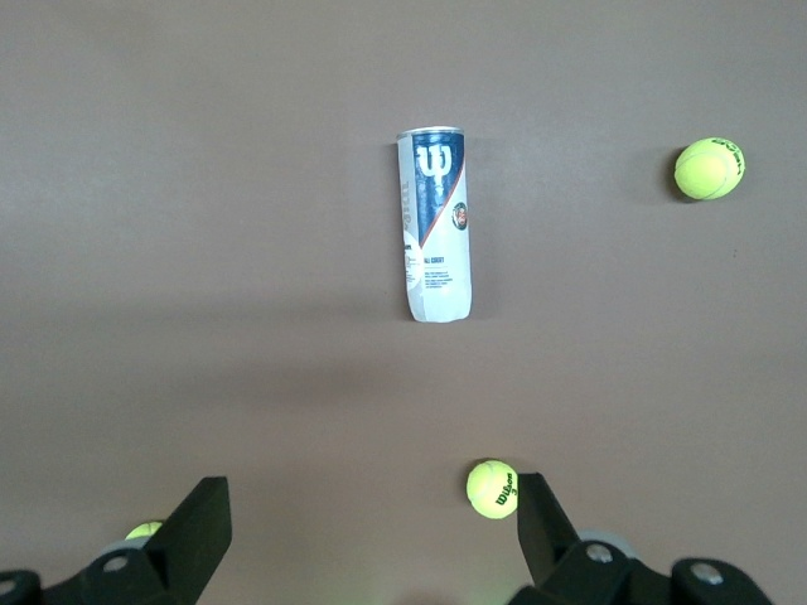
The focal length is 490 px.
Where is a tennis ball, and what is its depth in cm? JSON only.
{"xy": [710, 167], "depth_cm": 52.3}
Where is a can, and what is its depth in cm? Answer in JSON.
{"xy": [430, 151], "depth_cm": 51.3}
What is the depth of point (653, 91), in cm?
56.3
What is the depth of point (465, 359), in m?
0.623
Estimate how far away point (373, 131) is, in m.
0.582
